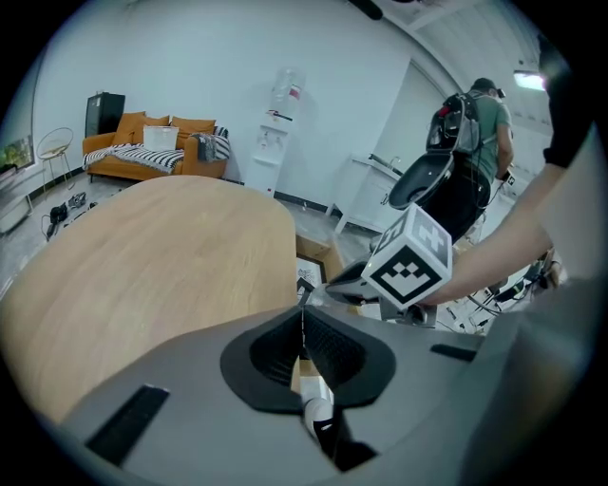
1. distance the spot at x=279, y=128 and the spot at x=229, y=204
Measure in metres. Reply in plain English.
It's about 1.063 meters.
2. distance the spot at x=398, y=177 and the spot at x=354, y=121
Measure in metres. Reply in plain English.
It's about 0.790 meters.
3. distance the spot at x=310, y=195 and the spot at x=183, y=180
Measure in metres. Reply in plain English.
It's about 1.470 meters.
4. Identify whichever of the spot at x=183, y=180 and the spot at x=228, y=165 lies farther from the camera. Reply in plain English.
The farther one is the spot at x=228, y=165.
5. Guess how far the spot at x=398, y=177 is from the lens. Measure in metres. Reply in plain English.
Maybe 1.161 meters.
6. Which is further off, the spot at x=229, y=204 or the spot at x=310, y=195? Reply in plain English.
The spot at x=310, y=195 lies farther out.
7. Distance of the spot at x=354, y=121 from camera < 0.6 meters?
No.
